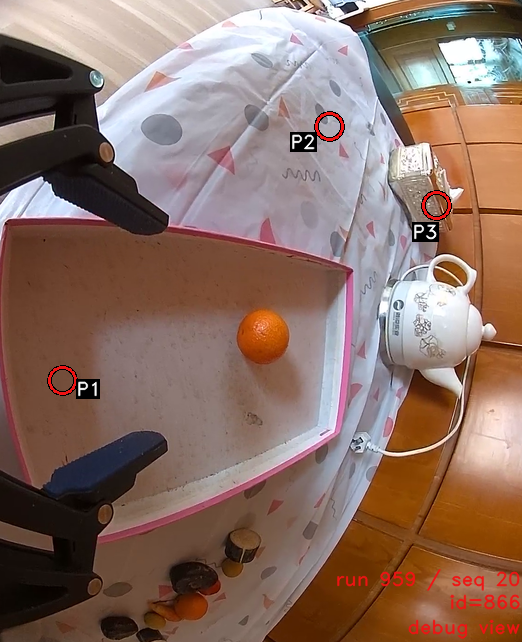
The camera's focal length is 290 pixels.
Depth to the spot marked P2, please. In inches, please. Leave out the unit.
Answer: 12.3
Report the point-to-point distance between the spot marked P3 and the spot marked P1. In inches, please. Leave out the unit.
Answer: 24.5
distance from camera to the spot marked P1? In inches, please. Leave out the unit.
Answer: 5.1
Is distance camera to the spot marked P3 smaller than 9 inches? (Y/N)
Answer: N
